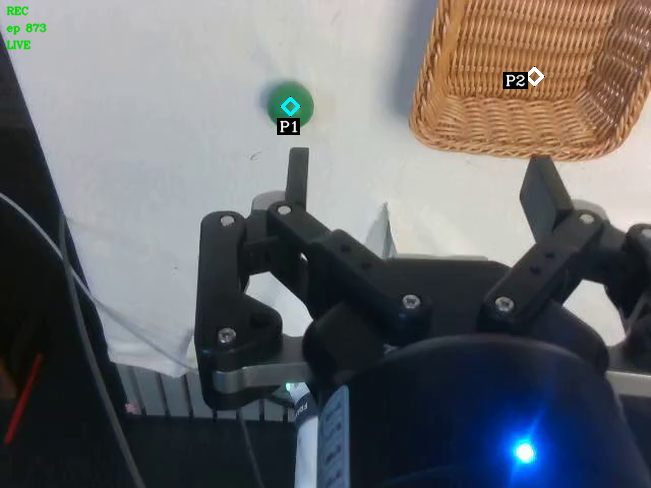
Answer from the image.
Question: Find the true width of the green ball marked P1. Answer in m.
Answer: 0.044 metres

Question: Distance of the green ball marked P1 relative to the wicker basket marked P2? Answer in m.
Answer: 0.224 metres

